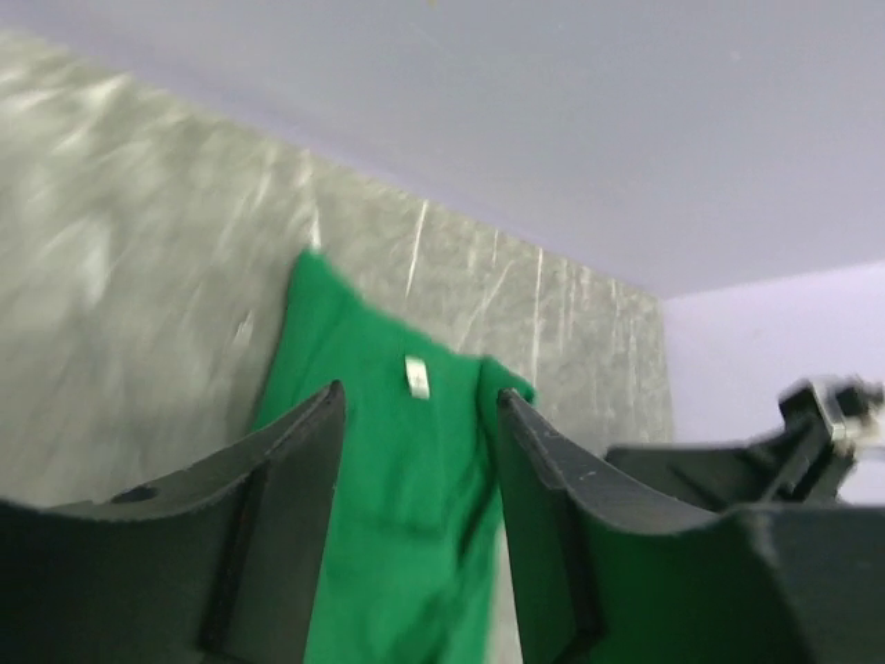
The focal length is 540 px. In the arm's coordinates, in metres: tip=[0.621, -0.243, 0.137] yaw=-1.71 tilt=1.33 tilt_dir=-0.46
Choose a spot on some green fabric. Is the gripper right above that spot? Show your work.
Green fabric: pixel (407, 580)
Where the gripper would land: (213, 426)
Error right in the picture ≈ 0.110 m
Error up in the picture ≈ -0.066 m
Picture right, in the arm's axes = (cos(yaw), sin(yaw)) = (cos(-1.71), sin(-1.71)) = (-0.139, -0.990)
Picture up, in the arm's axes = (-sin(yaw), cos(yaw)) = (0.990, -0.139)
Move = error right * picture right + error up * picture up = 0.110 * (-0.139, -0.990) + (-0.066) * (0.990, -0.139) = (-0.081, -0.100) m
Target = tip + move = (0.621, -0.243) + (-0.081, -0.100) = (0.540, -0.343) m
Distance to move = sqrt((-0.081)^2 + (-0.100)^2) = 0.129 m
Lined up (within 0.02 m)? 0.129 >= 0.02, so no
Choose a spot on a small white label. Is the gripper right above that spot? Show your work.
Small white label: pixel (416, 370)
Where the gripper would land: (213, 426)
Error right in the picture ≈ 0.110 m
Error up in the picture ≈ 0.043 m
Picture right, in the arm's axes = (cos(yaw), sin(yaw)) = (cos(-1.71), sin(-1.71)) = (-0.139, -0.990)
Picture up, in the arm's axes = (-sin(yaw), cos(yaw)) = (0.990, -0.139)
Move = error right * picture right + error up * picture up = 0.110 * (-0.139, -0.990) + 0.043 * (0.990, -0.139) = (0.027, -0.115) m
Target = tip + move = (0.621, -0.243) + (0.027, -0.115) = (0.648, -0.358) m
Distance to move = sqrt(0.027^2 + (-0.115)^2) = 0.118 m
Lined up (within 0.02 m)? 0.118 >= 0.02, so no
